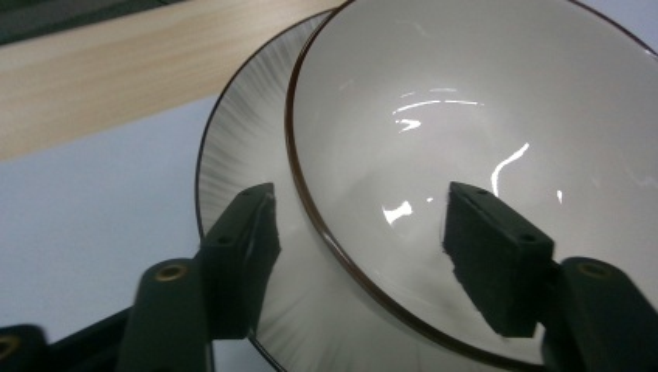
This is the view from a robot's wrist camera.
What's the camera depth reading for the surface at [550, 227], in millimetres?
about 138 mm
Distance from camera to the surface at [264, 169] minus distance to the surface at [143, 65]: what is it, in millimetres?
about -63 mm
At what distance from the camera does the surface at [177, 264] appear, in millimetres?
about 65 mm
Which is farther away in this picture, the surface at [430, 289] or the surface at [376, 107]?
the surface at [376, 107]
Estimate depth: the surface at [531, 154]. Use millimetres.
about 155 mm
